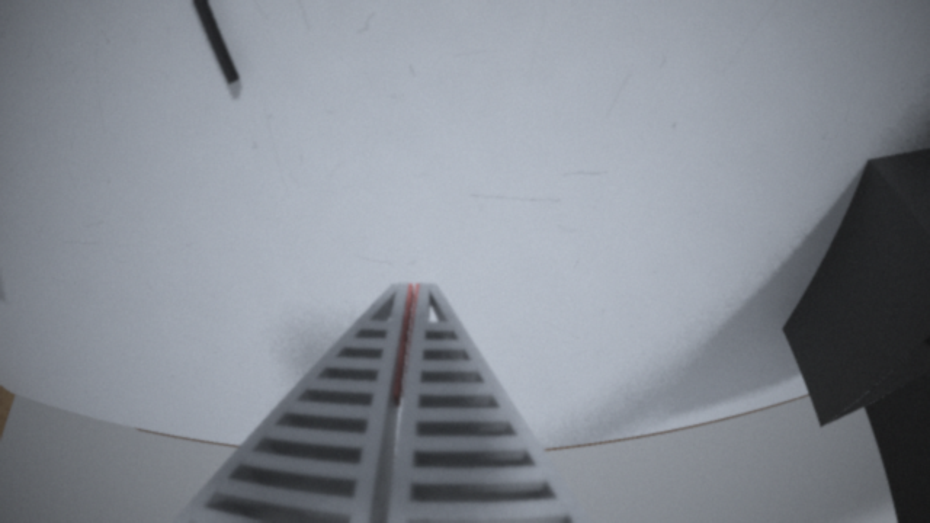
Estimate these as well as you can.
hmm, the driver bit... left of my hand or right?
Easy: left.

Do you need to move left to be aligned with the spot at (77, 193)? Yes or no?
Yes

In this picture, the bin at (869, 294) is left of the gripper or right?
The answer is right.

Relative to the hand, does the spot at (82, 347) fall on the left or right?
Hmm, left.

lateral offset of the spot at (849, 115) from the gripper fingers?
Roughly 16.5 centimetres to the right.

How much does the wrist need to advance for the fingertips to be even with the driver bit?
I'd say 2.6 centimetres.

